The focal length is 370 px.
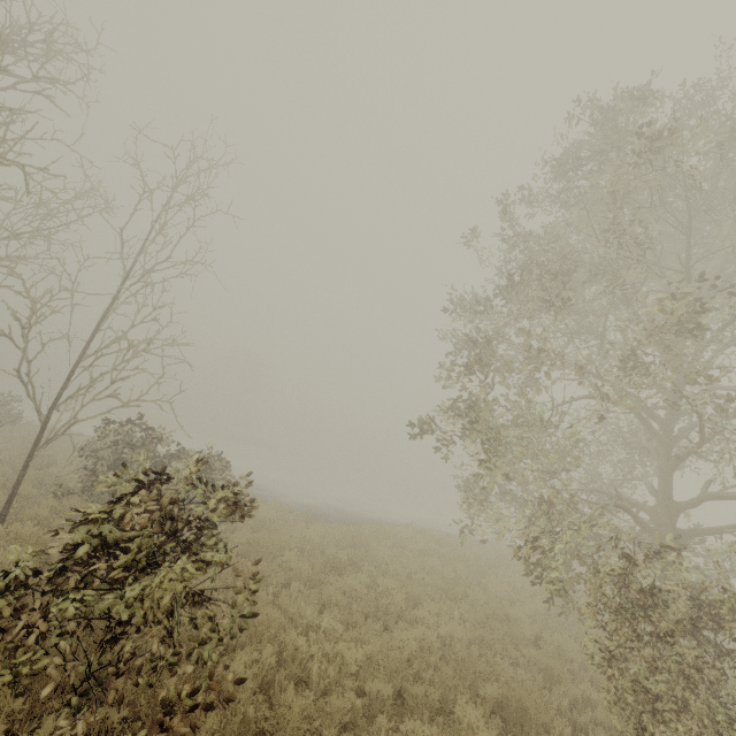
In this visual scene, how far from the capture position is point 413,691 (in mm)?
5188

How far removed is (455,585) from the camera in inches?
396

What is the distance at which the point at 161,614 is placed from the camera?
131 inches

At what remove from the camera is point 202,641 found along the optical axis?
3.66 meters

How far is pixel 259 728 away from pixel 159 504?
9.93ft

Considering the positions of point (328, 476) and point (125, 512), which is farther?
point (328, 476)

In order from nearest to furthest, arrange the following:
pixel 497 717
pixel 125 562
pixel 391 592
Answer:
pixel 125 562 → pixel 497 717 → pixel 391 592

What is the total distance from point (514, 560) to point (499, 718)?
1074 centimetres

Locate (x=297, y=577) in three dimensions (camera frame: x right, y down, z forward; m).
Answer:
(-1.62, 4.80, 8.41)

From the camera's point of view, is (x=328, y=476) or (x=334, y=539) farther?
(x=328, y=476)

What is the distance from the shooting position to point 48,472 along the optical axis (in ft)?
38.7

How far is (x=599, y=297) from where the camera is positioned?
10.5 m

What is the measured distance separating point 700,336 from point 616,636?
566 cm

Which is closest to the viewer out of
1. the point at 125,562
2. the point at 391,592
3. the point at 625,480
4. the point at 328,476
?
the point at 125,562

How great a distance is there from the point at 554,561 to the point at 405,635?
121 inches

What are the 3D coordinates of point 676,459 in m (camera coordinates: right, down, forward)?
(7.42, 2.20, 8.84)

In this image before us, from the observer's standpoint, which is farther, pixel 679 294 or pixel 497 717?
pixel 679 294

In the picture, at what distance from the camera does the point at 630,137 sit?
7.53 metres

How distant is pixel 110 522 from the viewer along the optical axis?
379cm
